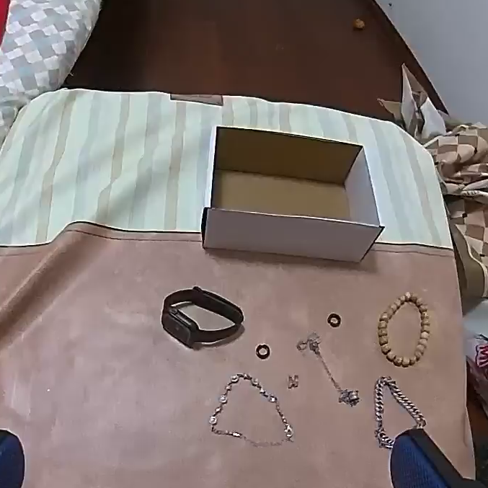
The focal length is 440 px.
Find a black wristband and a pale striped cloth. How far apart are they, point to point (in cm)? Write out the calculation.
Black wristband: pixel (176, 322), depth ~ 43.2 cm
Pale striped cloth: pixel (85, 156), depth ~ 52.0 cm
Offset across the image ~ 23.7 cm
Depth offset = 52.0 - 43.2 = 8.8 cm
Straight-line distance = sqrt(offset across the image**2 + depth offset**2) = sqrt(23.7**2 + 8.8**2) = 25.3 cm
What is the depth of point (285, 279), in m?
0.467
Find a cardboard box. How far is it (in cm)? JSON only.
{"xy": [281, 192], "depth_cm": 51.8}
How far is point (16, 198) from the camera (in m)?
0.484
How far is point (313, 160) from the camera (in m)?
0.502
